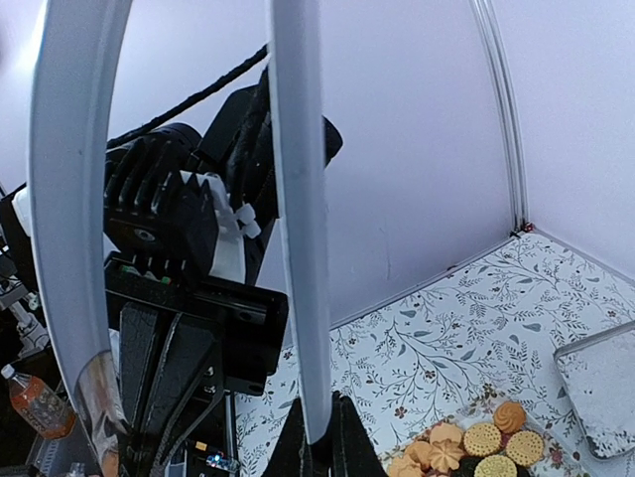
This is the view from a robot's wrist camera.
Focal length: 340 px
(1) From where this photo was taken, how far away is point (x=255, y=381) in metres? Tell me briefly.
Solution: In camera coordinates, point (x=255, y=381) has a depth of 0.167 metres.
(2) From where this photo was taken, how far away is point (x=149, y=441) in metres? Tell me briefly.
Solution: In camera coordinates, point (x=149, y=441) has a depth of 0.104 metres.
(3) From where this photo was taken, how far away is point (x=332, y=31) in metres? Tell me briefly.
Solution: In camera coordinates, point (x=332, y=31) has a depth of 0.499 metres.
